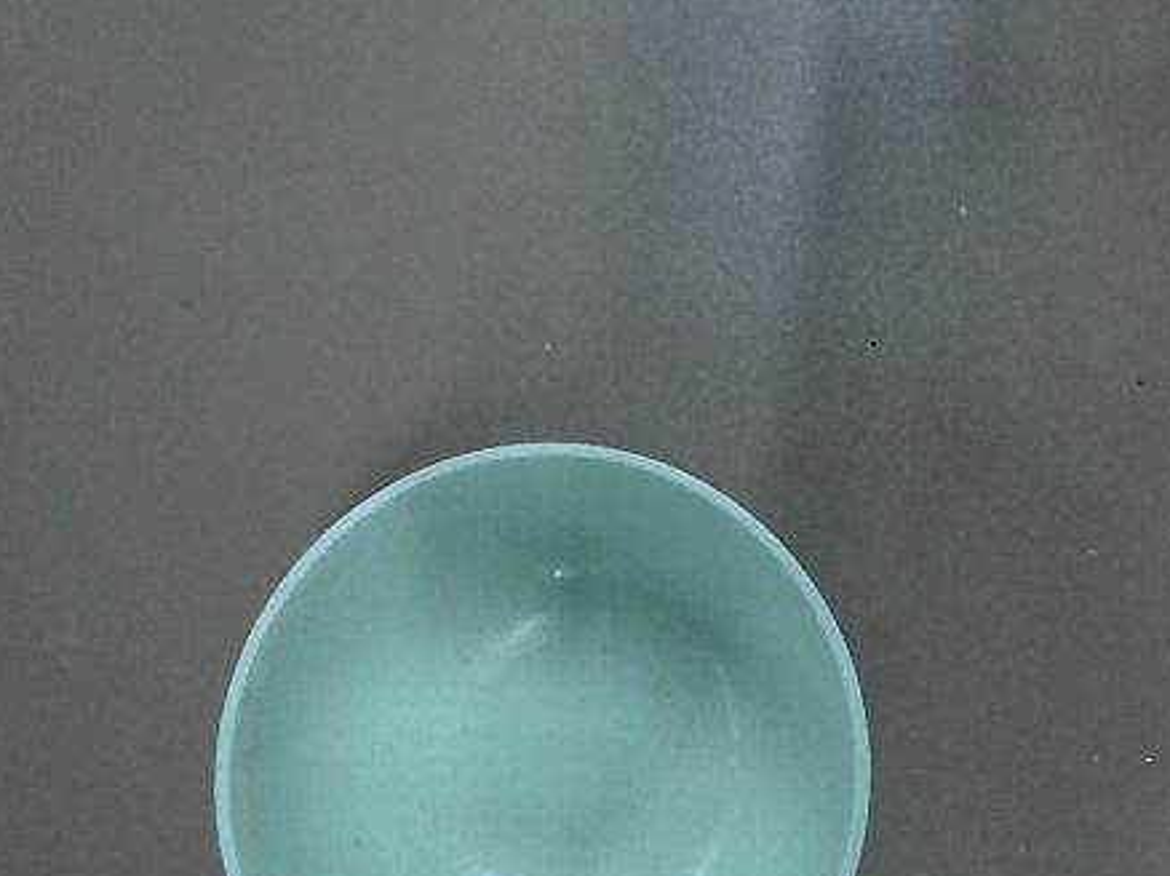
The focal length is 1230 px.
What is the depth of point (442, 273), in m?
0.332
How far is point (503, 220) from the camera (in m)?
0.335
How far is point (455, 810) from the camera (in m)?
0.300
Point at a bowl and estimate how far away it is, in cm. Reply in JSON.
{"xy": [543, 743], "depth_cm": 30.5}
